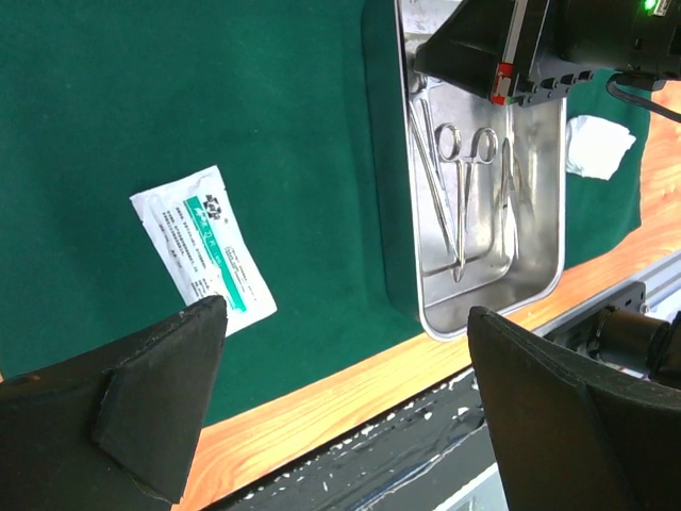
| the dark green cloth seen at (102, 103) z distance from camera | 8 inches. |
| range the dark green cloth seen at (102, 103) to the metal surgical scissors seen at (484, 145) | 11 inches. |
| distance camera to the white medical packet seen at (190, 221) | 9 inches. |
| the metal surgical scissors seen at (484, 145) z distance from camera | 13 inches. |
